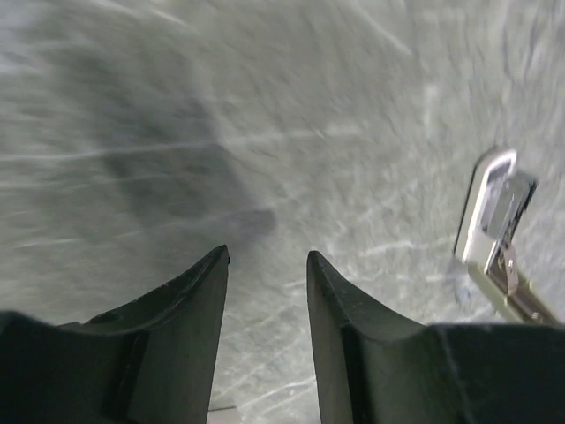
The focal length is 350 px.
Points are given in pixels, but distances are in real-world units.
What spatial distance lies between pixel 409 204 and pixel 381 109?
79 mm

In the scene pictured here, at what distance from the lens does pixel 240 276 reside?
0.622 ft

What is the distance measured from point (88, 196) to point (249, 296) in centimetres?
10.7

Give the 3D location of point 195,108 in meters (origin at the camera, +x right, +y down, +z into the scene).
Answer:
(-0.031, -0.039, 0.126)

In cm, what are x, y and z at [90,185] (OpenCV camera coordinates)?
(-7.0, -1.1, 12.5)

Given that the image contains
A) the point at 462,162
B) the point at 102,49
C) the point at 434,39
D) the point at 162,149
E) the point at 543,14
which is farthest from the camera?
the point at 462,162

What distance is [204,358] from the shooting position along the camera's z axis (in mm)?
102

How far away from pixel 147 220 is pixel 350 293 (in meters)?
0.091

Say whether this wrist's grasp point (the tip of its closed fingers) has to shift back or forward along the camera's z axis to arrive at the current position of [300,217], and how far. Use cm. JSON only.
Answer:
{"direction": "forward", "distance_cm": 3.4}

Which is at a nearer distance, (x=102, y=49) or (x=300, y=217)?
(x=102, y=49)

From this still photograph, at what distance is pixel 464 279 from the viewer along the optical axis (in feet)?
1.110

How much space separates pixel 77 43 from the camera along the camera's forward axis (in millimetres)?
100

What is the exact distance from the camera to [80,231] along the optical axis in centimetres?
13.3

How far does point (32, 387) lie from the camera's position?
0.121ft

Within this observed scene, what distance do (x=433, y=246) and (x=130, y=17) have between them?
0.249 metres

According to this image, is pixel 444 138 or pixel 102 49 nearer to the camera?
pixel 102 49

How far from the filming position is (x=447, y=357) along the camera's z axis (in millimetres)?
32

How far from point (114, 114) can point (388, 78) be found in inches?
4.59

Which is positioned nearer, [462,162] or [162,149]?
[162,149]

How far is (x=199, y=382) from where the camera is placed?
0.321ft

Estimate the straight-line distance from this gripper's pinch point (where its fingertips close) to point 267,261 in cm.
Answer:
4.4

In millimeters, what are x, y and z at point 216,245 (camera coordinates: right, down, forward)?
(-31, 15, 169)

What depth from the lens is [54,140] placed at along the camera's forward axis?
111 millimetres

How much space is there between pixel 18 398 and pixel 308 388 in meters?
0.321

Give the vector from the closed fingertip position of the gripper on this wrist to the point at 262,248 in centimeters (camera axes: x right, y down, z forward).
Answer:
(-0.4, 0.1, 3.5)

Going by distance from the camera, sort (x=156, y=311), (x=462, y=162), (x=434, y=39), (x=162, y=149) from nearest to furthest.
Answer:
(x=156, y=311), (x=162, y=149), (x=434, y=39), (x=462, y=162)

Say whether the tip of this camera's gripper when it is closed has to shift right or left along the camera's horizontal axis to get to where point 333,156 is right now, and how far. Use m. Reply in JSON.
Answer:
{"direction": "right", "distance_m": 0.031}
